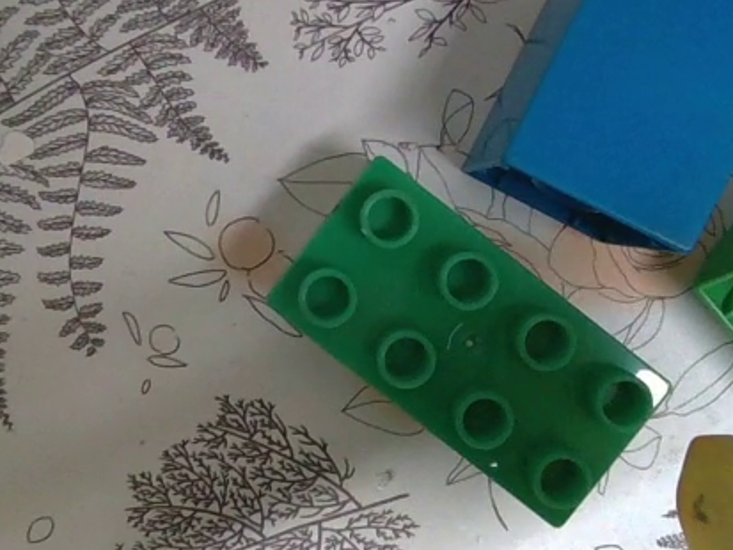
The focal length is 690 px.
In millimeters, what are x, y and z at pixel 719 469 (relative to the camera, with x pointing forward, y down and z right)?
(90, 24, 44)

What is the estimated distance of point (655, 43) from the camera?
0.102m

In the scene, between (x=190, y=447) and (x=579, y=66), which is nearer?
(x=579, y=66)

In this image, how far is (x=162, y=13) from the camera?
12.7 centimetres

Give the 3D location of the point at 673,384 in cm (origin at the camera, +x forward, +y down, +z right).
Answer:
(14.0, 2.1, 5.9)

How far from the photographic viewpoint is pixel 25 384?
13.3 cm

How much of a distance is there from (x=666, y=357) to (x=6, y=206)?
0.432 feet

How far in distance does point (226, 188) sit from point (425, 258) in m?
0.042

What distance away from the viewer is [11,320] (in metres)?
0.131

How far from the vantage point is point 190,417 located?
0.135 meters

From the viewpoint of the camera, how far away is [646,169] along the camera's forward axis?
104 mm

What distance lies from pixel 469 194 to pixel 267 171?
39 millimetres

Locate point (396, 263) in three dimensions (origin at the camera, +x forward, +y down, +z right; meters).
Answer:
(0.116, -0.002, 0.005)

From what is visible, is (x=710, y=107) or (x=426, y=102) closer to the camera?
(x=710, y=107)

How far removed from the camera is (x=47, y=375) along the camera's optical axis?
0.435 ft

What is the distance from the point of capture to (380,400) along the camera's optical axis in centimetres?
13.7

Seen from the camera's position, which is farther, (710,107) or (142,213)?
(142,213)

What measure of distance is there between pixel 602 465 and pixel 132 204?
0.317 feet

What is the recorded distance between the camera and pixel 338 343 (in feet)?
0.381

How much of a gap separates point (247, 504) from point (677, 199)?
9.5 centimetres

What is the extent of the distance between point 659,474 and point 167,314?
0.101 metres
